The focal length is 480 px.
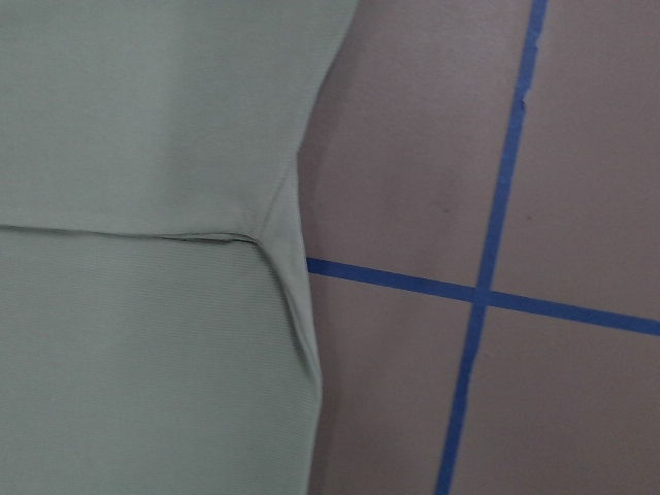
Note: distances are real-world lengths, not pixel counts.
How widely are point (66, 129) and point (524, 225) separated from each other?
1.027 ft

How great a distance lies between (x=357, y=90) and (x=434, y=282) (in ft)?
0.455

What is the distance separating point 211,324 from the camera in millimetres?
318

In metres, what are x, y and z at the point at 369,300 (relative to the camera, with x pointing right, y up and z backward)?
(0.026, -0.037, -0.319)

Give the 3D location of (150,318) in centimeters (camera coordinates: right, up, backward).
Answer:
(-12.1, -4.8, -31.8)

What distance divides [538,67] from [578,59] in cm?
2.7

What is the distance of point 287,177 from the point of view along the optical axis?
1.037ft

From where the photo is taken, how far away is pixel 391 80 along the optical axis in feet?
1.050

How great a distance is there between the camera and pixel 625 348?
315 mm

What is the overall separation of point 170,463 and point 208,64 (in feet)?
0.881

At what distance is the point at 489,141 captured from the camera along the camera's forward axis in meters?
0.318

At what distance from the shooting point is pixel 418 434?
1.040 ft

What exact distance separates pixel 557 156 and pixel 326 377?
21.3cm

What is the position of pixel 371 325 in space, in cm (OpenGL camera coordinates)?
(2.7, -5.3, -31.8)

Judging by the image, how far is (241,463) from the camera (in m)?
0.317

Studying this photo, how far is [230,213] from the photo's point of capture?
0.315 metres

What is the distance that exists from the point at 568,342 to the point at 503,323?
1.76 inches

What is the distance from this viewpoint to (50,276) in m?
0.320
